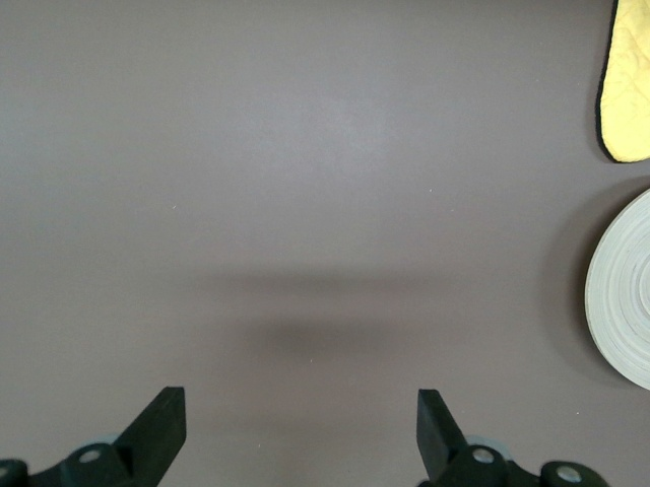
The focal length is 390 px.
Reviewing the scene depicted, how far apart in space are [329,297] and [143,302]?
0.841 feet

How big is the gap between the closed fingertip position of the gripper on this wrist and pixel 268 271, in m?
0.376

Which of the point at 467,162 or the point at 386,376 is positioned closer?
the point at 467,162

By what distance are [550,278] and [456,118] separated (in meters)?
0.251

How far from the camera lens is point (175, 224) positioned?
52.6 cm

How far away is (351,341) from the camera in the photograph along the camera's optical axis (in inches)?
21.42

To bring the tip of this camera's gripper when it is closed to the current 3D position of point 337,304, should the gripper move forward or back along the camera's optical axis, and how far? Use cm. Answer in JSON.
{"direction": "forward", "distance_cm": 37.3}

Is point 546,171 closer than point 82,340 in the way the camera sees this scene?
Yes

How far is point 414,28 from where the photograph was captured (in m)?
0.491

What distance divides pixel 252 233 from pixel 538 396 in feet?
1.515

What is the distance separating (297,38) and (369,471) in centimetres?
60.4

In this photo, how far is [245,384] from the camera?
0.554 m

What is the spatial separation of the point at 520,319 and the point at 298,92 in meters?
0.426

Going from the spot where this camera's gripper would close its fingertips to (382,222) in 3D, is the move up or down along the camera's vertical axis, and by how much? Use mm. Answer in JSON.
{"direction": "up", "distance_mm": 96}

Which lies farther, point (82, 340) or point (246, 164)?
point (82, 340)

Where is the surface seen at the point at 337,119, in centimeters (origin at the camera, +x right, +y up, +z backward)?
(1.2, 16.6, -50.6)

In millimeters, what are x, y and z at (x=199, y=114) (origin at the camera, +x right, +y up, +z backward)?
(-166, 173, -506)

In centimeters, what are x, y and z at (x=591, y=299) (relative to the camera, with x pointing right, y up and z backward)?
(33.8, -6.7, -50.1)

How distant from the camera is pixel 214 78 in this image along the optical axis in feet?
1.642

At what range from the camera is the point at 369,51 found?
49.5cm

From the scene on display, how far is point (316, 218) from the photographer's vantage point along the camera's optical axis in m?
0.523

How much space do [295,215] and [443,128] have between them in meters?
0.223

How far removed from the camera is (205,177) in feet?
1.696

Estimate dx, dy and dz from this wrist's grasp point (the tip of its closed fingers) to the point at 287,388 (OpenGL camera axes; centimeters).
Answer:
(-4.7, -13.6, -39.0)

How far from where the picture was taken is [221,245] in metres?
0.529
